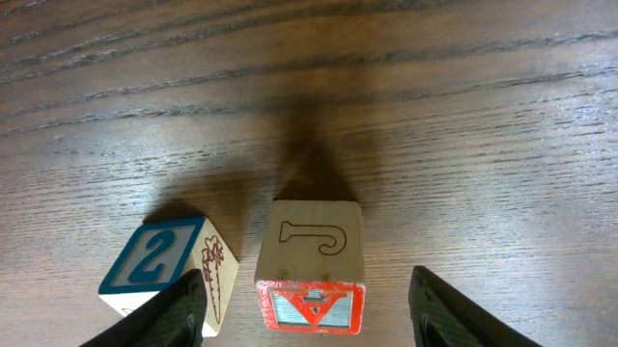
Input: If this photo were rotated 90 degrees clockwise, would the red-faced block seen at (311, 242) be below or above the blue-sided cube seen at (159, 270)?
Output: Below.
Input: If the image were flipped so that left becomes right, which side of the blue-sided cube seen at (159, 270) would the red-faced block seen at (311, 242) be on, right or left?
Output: Left.
